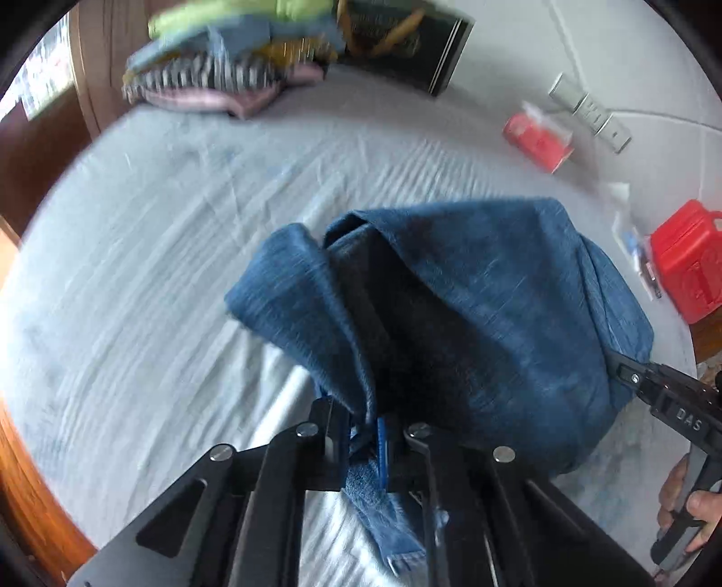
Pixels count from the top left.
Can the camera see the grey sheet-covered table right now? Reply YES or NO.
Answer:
YES
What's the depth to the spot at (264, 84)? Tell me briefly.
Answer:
Close to 24 cm.
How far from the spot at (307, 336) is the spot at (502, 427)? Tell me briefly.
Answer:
Just about 12 cm.
